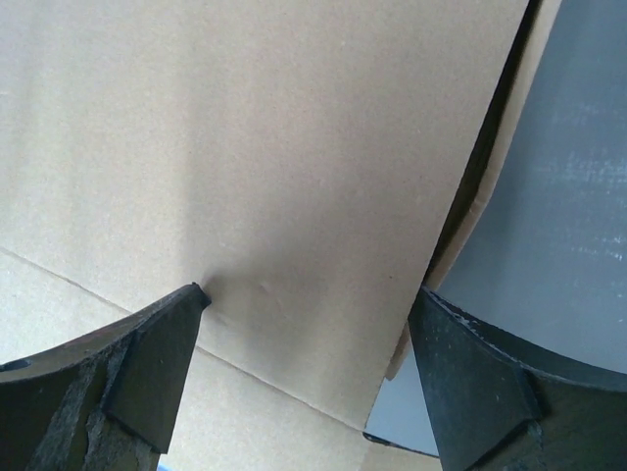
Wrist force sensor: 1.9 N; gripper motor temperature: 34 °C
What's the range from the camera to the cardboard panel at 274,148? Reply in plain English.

The estimated depth of the cardboard panel at 274,148 from the camera is 0.131 metres.

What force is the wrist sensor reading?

The wrist force sensor reads 1.9 N.

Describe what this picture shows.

A close-up of brown cardboard, with a folded or layered edge over a grey surface, and two dark gripper fingers reaching in from the bottom.

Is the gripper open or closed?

The gripper is open, with a wide gap between its fingers.

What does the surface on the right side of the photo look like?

It is a smooth, grey surface with some light scuffs or specks.

